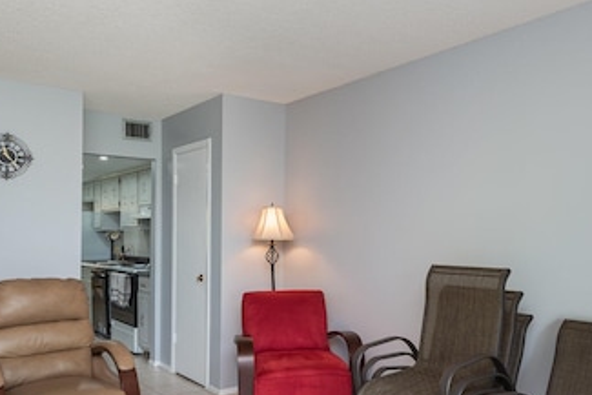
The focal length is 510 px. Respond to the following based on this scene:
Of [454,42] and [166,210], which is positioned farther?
[166,210]

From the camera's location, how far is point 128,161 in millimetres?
5494

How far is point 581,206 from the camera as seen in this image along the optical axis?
2.55 meters

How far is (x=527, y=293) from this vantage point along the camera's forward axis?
8.98ft

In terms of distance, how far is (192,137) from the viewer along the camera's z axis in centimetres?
454

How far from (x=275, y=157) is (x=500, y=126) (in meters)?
2.00

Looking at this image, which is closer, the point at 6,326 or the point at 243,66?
the point at 6,326

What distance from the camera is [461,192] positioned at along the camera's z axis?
3.10 metres

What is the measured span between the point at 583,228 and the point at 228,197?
8.29 feet

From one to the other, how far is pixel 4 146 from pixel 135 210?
225 centimetres

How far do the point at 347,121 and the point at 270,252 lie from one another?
1.28 m

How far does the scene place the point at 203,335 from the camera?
4.25 metres

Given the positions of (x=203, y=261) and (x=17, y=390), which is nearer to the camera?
(x=17, y=390)

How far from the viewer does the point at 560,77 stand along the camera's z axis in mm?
2682

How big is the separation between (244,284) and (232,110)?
4.68 feet

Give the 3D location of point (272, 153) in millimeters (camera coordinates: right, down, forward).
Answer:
(-205, -361, 4407)

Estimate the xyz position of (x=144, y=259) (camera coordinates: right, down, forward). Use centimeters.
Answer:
(-194, 81, 650)

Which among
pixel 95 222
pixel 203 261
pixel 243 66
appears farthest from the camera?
pixel 95 222

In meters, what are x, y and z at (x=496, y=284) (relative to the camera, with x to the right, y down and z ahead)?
(1.04, 0.46, 2.65)

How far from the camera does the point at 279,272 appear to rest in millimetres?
4394

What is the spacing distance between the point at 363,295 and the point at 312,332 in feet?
1.50

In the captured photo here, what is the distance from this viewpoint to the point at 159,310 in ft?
16.0

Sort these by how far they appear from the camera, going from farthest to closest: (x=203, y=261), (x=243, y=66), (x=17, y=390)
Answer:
(x=203, y=261), (x=243, y=66), (x=17, y=390)
